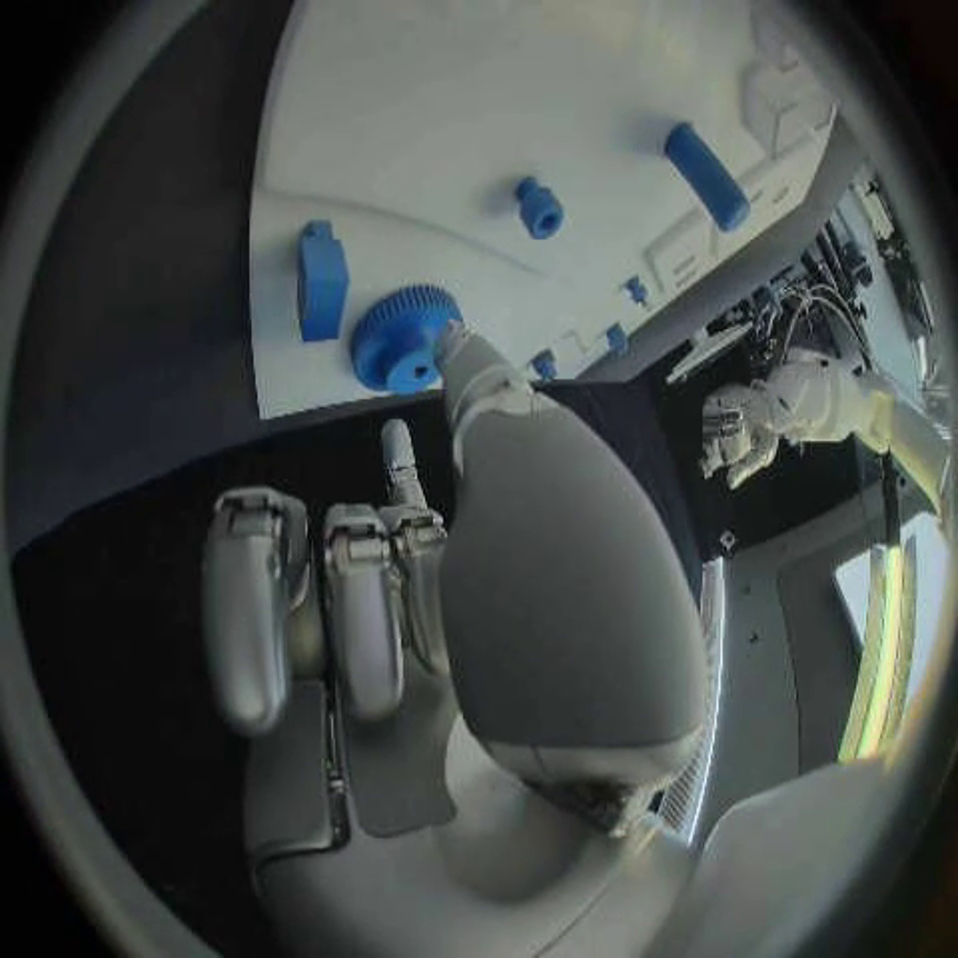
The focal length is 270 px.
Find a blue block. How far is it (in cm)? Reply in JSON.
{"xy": [324, 278], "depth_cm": 5.6}
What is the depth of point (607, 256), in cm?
14.0
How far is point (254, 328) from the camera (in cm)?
7.6
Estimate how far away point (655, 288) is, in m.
0.207
